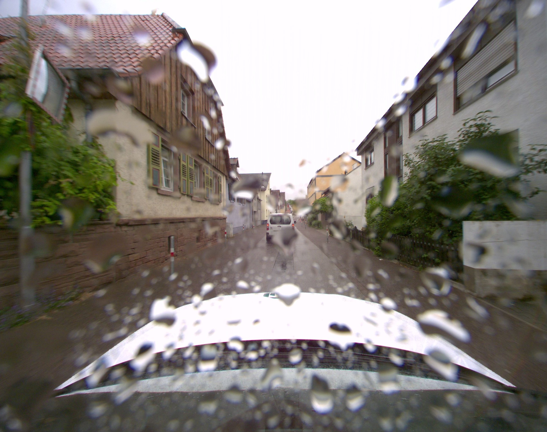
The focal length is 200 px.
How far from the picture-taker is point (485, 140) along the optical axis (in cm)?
465

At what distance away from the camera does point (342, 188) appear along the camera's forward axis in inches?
914

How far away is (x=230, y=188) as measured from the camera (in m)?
15.7

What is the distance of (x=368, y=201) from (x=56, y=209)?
849cm

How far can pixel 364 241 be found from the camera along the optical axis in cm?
877

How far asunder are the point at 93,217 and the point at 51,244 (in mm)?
658

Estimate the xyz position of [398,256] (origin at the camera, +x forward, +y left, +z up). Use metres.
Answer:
(6.18, -3.65, -1.24)

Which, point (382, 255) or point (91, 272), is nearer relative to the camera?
point (91, 272)

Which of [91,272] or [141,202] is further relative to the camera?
[141,202]

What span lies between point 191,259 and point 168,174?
11.6ft

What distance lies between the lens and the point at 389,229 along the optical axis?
6.60 meters

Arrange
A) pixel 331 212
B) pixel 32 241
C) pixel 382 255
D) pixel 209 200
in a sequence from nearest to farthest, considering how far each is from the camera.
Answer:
pixel 32 241 < pixel 382 255 < pixel 209 200 < pixel 331 212

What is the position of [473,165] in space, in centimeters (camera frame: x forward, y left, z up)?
(388, -372, 92)

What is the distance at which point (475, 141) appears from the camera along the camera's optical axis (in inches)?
164

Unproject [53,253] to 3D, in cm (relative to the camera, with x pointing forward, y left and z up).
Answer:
(330, 362, -62)

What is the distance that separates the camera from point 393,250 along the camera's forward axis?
256 inches

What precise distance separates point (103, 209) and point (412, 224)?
286 inches

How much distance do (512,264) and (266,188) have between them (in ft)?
117

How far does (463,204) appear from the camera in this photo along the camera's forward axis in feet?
14.0

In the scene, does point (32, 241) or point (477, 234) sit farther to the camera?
point (477, 234)

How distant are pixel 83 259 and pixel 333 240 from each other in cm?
1113

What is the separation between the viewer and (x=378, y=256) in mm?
7166

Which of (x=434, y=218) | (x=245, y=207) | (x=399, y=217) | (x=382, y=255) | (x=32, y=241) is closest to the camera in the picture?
(x=32, y=241)
